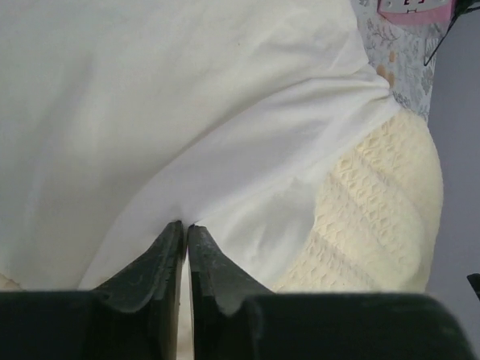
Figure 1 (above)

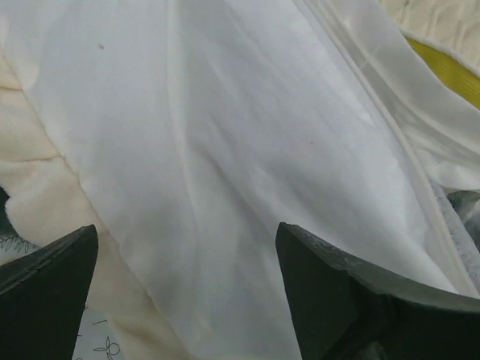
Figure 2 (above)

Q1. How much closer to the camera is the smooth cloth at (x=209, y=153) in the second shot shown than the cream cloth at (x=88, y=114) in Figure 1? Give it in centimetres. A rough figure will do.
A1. 4

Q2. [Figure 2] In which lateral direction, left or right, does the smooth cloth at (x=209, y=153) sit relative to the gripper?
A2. right

